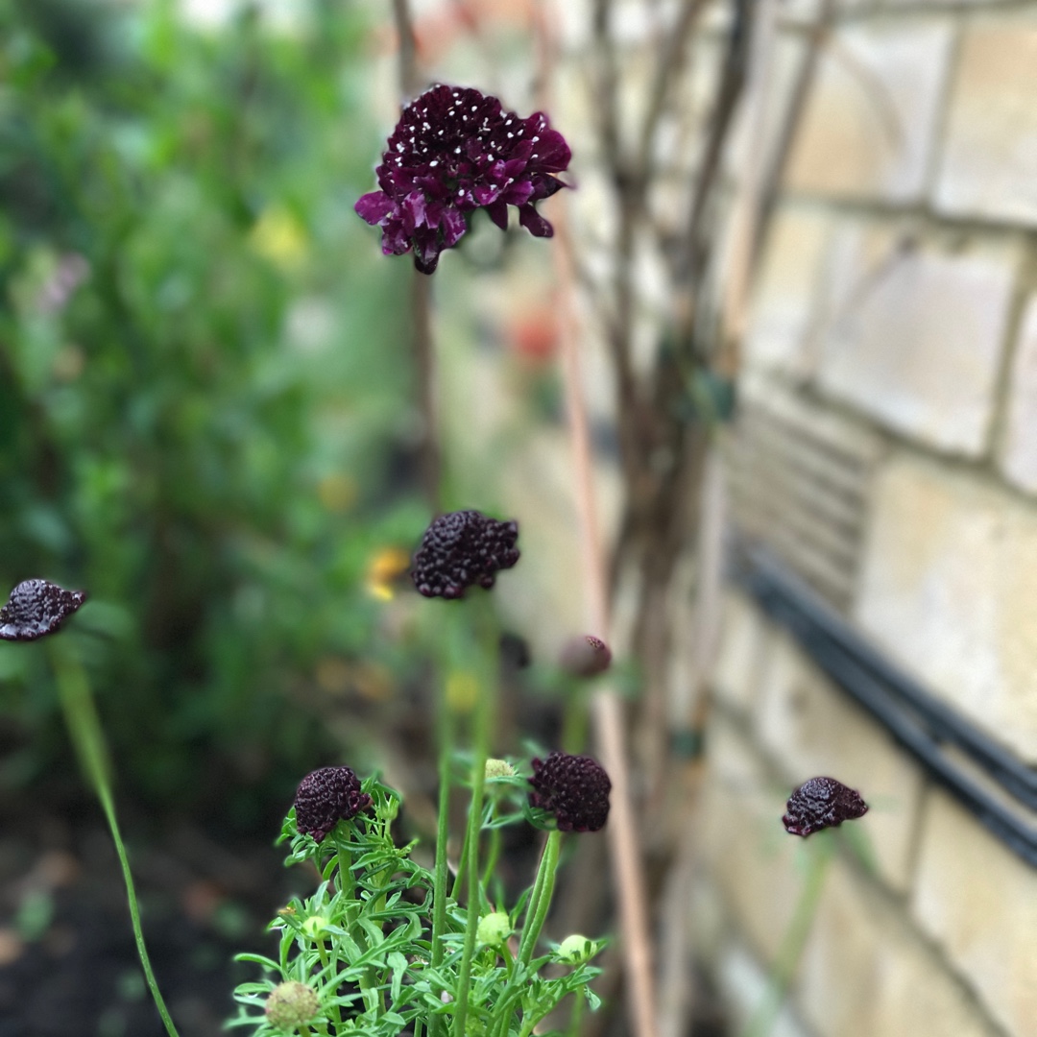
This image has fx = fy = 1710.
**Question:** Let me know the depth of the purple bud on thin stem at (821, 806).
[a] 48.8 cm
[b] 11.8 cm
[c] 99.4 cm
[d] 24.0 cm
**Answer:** [a]

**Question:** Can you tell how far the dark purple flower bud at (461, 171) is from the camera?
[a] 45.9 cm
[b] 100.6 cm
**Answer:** [a]

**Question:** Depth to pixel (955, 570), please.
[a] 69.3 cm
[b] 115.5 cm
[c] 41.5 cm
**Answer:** [a]

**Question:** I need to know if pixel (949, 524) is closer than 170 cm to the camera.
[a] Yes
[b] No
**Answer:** [a]

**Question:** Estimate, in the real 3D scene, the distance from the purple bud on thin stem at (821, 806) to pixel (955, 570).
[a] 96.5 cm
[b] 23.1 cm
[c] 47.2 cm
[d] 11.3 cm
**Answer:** [b]

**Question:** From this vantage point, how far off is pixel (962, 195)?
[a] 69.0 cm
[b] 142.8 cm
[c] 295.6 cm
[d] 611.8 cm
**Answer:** [a]

